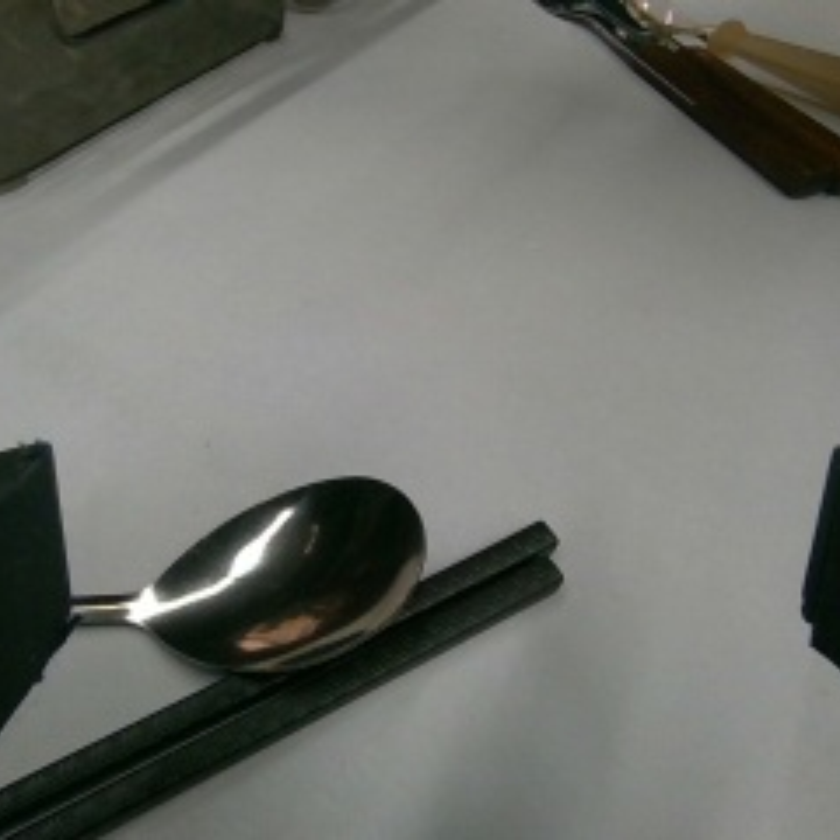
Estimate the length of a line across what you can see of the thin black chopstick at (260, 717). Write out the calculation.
Physical span: about 1.2 cm
Opposite edges: (240, 677), (271, 740)
Apparent span = sqrt((271 - 240)^2 + (740 - 677)^2) = 70 px
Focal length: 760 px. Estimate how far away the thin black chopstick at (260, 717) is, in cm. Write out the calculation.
Depth = focal length * physical span / apparent span = 760 * 1.2 / 70 = 13.0 cm
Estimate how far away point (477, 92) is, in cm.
28.8
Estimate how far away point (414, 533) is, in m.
0.13
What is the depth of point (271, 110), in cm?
26.2
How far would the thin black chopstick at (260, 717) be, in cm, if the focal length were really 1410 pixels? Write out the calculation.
Depth = focal length * physical span / apparent span = 1410 * 1.2 / 70 = 24.2 cm
